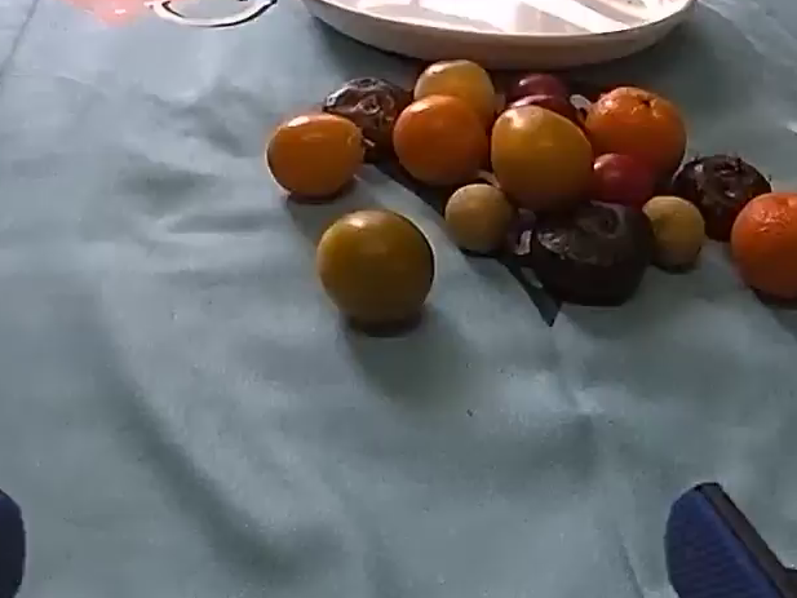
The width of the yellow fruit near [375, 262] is 3.8 centimetres.
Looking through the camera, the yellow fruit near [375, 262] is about 25.7 centimetres away.
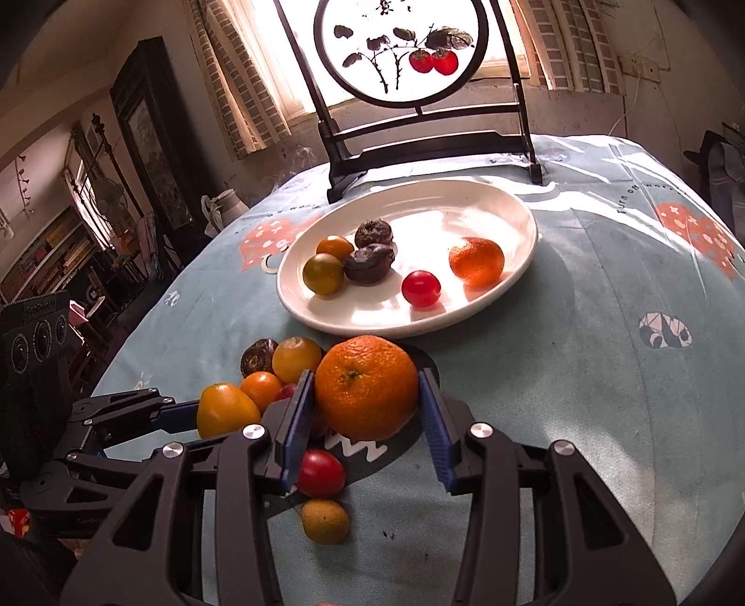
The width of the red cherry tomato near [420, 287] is 2.9 centimetres.
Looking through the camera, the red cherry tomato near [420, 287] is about 20.6 centimetres away.
